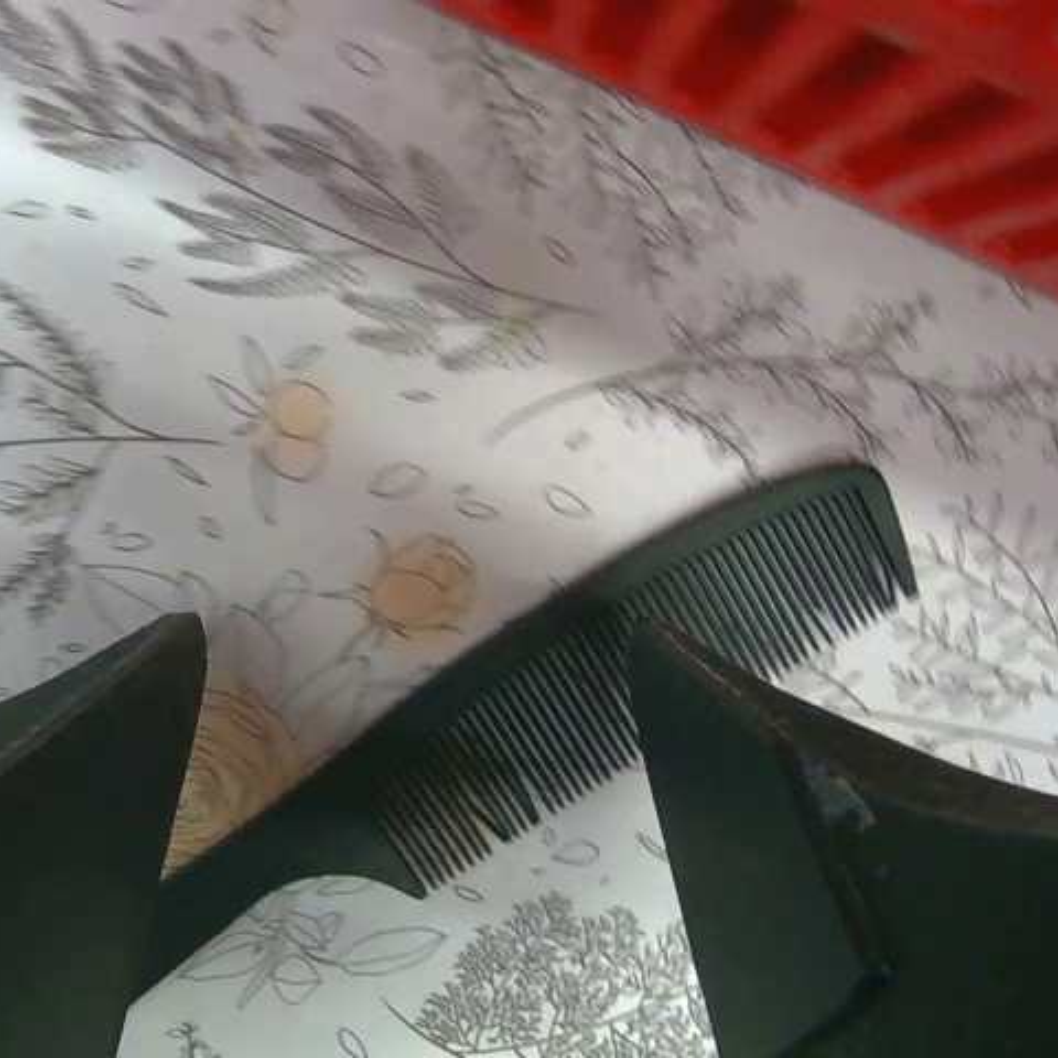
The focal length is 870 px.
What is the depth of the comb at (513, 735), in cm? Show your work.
True span ≈ 3.5 cm
Edge pixels: (464, 655), (558, 809)
Span in pixels = √((558 − 464)² + (809 − 655)²) = 180 px
Depth = focal length × true span / span in pixels = 870 × 3.5 / 180 = 16.9 cm
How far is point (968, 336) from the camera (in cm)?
16.1
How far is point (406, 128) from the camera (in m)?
0.15
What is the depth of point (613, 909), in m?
0.17
